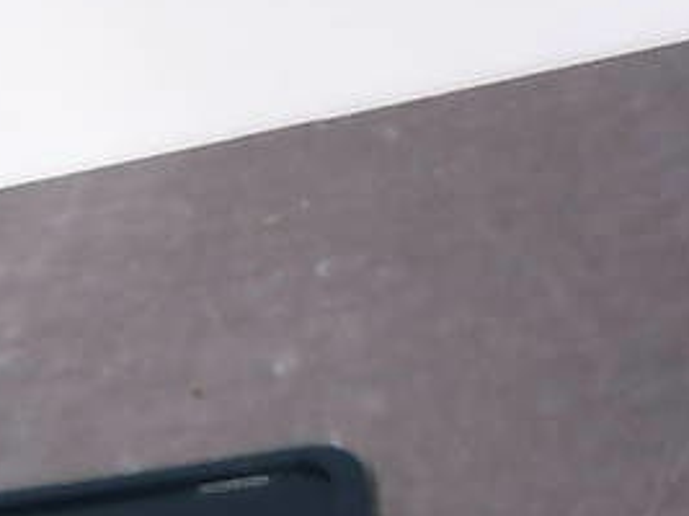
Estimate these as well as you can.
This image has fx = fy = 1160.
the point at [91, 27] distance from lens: 742 millimeters
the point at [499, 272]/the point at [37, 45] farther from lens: the point at [37, 45]
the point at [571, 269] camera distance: 548 millimeters
